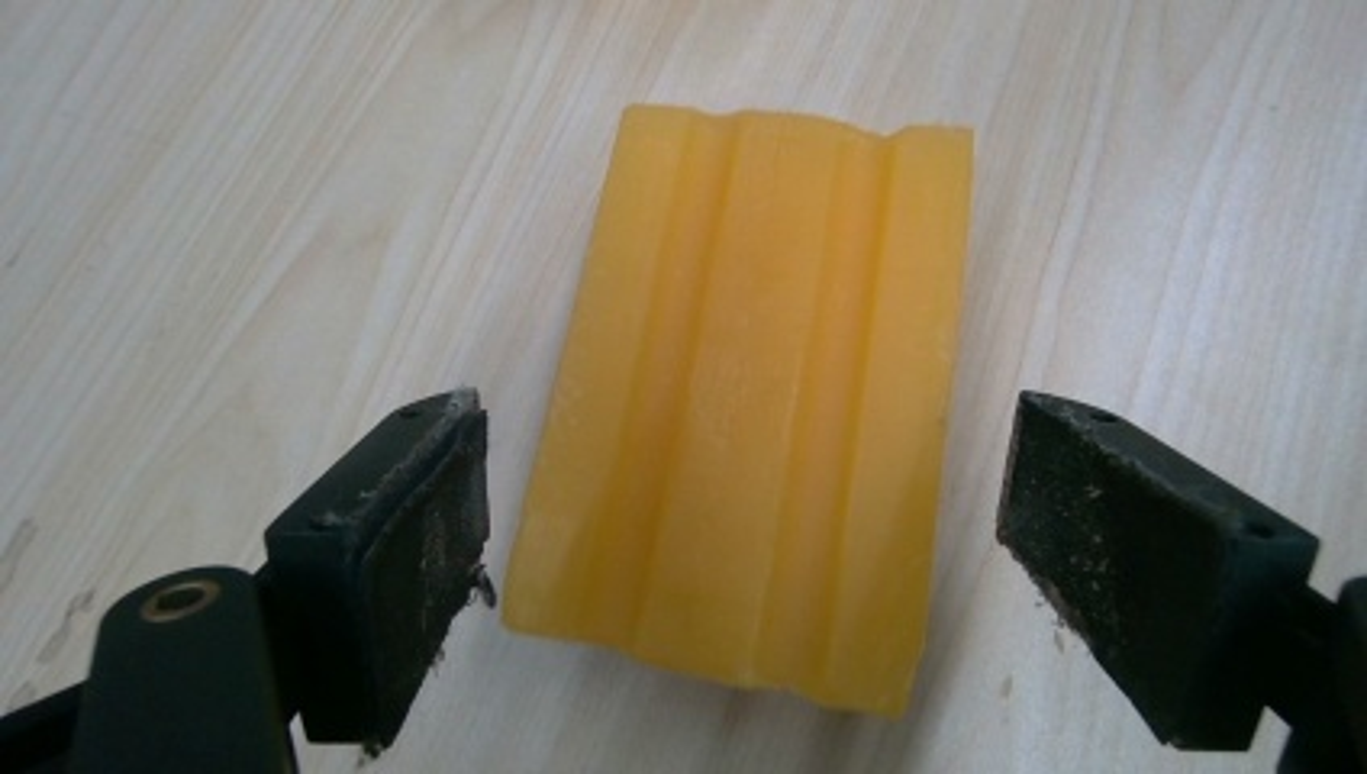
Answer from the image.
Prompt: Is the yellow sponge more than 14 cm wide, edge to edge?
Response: No

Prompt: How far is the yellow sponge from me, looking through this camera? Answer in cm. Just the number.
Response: 11.9

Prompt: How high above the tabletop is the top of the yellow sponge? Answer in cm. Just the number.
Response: 3.4

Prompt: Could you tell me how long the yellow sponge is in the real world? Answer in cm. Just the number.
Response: 10.4

